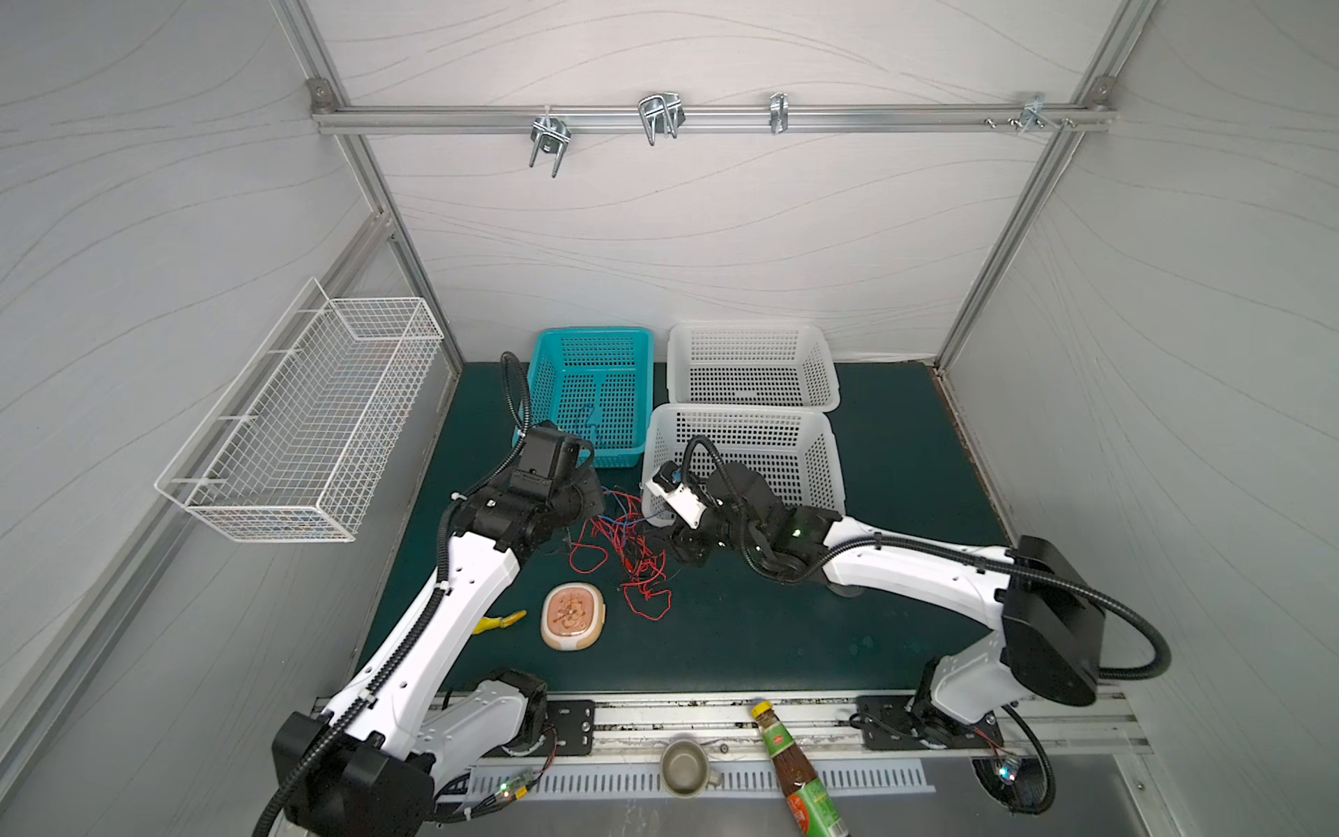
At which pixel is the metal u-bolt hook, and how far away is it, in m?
(551, 133), 0.833 m
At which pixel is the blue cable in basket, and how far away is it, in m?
(604, 418), 1.134 m
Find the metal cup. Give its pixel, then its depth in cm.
(686, 772), 71.2 cm
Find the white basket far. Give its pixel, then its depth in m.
(782, 365), 1.233 m
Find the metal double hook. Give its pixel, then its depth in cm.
(662, 113), 78.7 cm
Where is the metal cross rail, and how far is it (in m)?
(325, 119), 0.789 m
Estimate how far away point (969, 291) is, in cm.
113.2
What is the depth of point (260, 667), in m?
0.677
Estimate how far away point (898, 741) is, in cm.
74.1
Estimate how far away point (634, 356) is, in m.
1.204
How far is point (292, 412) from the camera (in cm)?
70.0
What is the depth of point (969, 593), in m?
0.467
